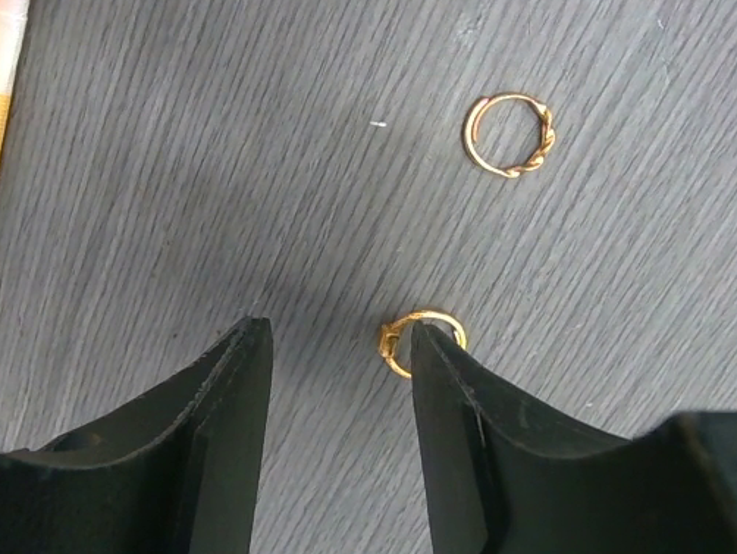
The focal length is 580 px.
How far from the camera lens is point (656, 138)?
0.473ft

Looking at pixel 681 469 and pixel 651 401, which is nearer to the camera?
pixel 681 469

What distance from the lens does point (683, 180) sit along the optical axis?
148 millimetres

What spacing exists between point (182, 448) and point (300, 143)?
3.47 inches

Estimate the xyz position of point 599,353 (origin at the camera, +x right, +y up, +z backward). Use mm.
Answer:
(65, -22, -165)

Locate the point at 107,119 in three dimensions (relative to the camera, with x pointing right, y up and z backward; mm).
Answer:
(-63, 38, -136)

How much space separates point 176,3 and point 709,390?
0.584 feet

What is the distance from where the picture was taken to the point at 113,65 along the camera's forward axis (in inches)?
5.18

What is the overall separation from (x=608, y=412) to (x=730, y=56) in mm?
100

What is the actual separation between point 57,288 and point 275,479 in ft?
0.275

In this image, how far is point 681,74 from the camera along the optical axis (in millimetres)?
139

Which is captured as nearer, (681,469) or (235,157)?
(681,469)

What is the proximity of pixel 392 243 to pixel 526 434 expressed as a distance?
0.081m

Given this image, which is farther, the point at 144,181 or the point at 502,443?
the point at 144,181

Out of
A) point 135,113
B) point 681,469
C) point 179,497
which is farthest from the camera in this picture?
point 135,113

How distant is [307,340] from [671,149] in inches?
4.19

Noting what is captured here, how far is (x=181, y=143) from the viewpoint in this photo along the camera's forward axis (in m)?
0.139

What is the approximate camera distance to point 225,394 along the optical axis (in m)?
0.093

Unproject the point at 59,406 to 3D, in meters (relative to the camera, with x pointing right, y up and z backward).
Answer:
(-0.089, -0.037, -0.164)

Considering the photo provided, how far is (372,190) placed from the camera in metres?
0.145

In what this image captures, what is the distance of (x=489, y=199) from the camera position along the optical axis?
0.148 metres

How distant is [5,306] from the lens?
0.152m

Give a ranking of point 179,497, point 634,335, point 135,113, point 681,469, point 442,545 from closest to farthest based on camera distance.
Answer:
1. point 681,469
2. point 179,497
3. point 442,545
4. point 135,113
5. point 634,335
